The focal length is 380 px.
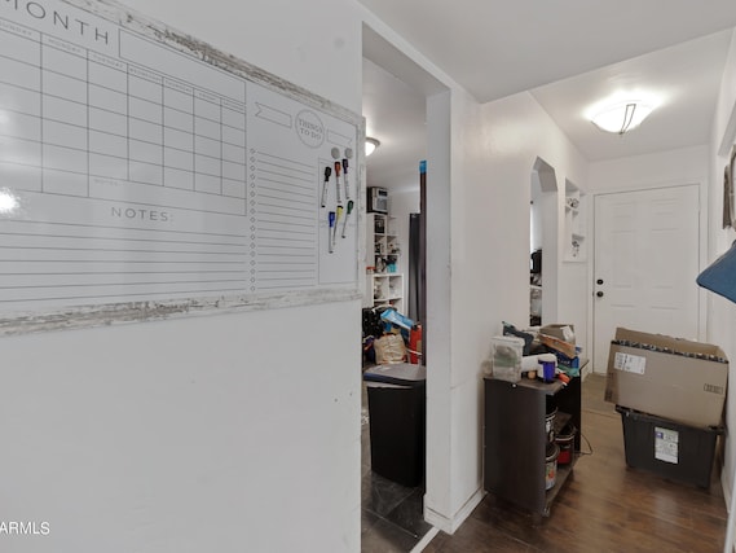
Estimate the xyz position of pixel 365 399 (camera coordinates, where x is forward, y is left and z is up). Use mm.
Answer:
(3487, 22, -1142)

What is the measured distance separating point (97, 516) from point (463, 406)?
1572 millimetres

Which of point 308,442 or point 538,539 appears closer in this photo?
point 308,442

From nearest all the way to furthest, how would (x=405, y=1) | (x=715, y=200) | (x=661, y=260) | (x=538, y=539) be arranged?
(x=405, y=1) → (x=538, y=539) → (x=715, y=200) → (x=661, y=260)

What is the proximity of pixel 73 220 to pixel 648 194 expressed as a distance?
485cm

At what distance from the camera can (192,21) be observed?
0.84 meters

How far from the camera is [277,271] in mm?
1006

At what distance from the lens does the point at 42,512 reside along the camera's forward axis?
25.5 inches

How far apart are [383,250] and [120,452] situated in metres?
5.23

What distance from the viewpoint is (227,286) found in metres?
0.90

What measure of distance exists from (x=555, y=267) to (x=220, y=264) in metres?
3.16

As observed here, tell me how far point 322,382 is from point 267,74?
2.84ft

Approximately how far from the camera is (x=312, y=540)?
1.10 metres

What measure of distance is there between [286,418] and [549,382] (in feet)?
4.67

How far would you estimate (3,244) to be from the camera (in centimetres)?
61

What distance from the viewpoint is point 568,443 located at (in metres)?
2.19

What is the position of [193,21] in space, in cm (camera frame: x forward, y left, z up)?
(84, 39, 57)

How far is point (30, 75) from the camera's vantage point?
633 millimetres

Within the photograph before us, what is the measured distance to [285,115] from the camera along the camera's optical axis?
3.32ft

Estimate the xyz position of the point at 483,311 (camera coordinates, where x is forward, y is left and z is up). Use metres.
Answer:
(2.09, -0.65, -0.20)

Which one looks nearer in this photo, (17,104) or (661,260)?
(17,104)

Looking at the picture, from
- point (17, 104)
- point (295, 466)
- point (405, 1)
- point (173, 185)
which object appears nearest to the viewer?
point (17, 104)

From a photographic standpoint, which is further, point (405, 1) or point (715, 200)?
point (715, 200)
